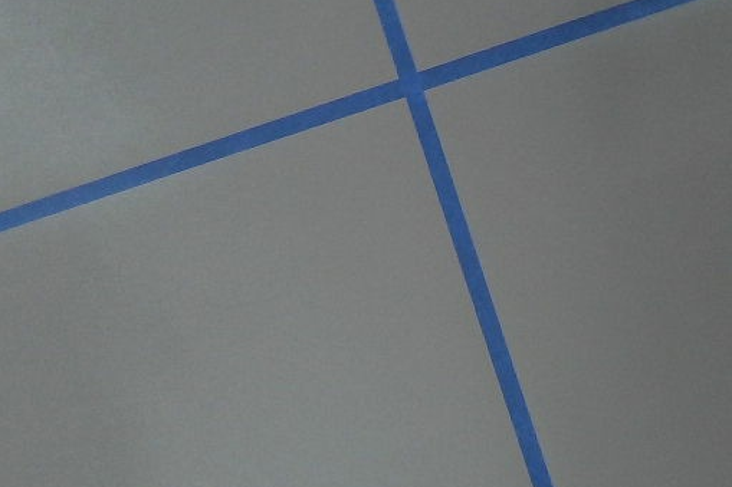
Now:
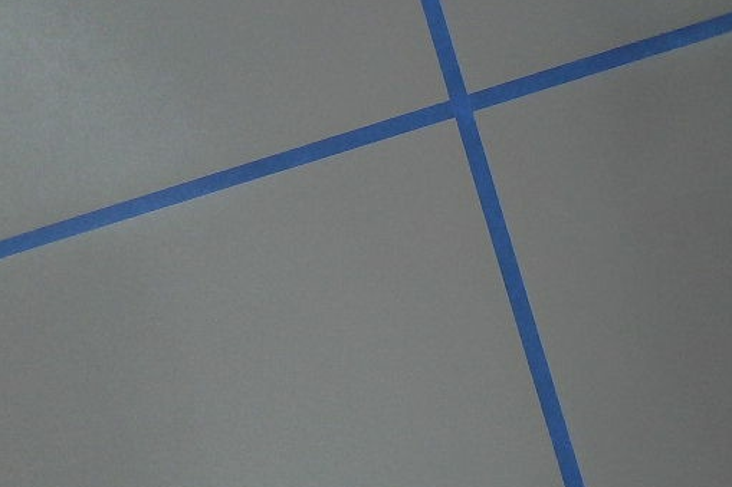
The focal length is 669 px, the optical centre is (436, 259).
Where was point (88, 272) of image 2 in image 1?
[20, 270]
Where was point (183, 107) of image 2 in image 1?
[115, 91]
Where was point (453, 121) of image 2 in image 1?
[403, 101]
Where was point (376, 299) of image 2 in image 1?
[327, 291]
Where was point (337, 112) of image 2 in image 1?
[280, 94]
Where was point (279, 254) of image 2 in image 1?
[223, 247]
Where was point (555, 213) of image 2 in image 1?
[514, 196]
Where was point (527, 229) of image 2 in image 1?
[484, 213]
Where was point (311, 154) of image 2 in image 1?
[254, 139]
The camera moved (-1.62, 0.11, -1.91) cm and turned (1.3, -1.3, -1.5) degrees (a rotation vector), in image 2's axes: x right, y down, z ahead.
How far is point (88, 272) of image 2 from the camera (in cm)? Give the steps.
Same point in image 1: (20, 270)
Lens distortion: small
With the camera's turn undone = (20, 270) rotated by (-1.3, 1.3, 1.5) degrees = (40, 274)
Disparity in x = 40 - 88 = -48 px
Pixels from centre = 40 - 436 = -396 px
Depth = (focal length * move right - pixels from centre * move ahead) / disparity = (669 * (-1.62) - (-396) * (-1.91)) / (-48) = (-1083.78 - 756.36) / (-48) = -1840.14 / (-48) = 38.3 cm
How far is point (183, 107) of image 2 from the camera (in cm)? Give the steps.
Same point in image 1: (115, 91)
Lens distortion: small
With the camera's turn undone = (115, 91) rotated by (-1.3, 1.3, 1.5) degrees = (139, 101)
Disparity in x = 139 - 183 = -44 px
Pixels from centre = 139 - 436 = -297 px
Depth = (focal length * move right - pixels from centre * move ahead) / disparity = (669 * (-1.62) - (-297) * (-1.91)) / (-44) = (-1083.78 - 567.27) / (-44) = -1651.05 / (-44) = 37.5 cm
